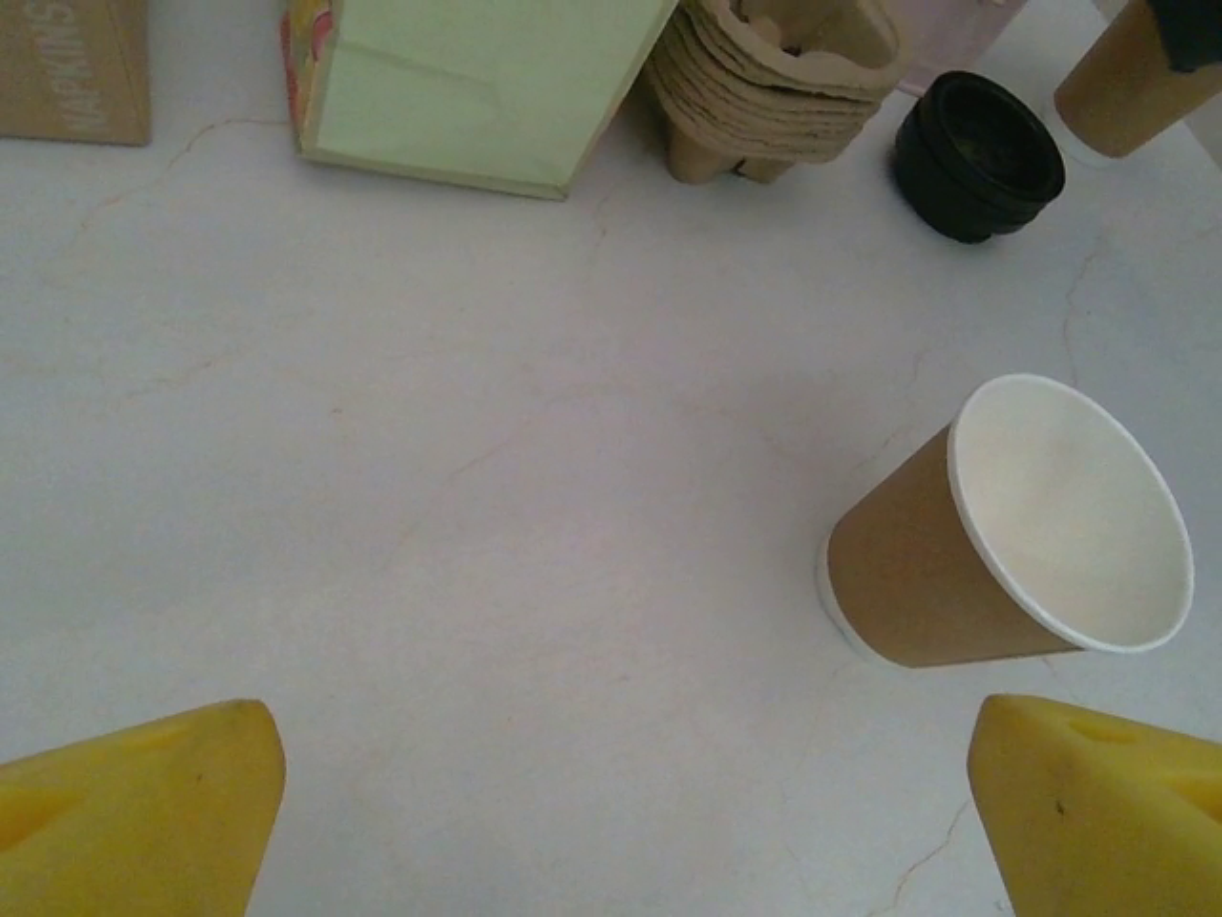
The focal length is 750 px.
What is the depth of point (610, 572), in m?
0.260
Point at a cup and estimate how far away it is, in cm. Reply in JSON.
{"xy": [1028, 535], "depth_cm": 26.8}
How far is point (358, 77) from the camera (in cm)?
24.9
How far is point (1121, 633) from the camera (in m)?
0.211
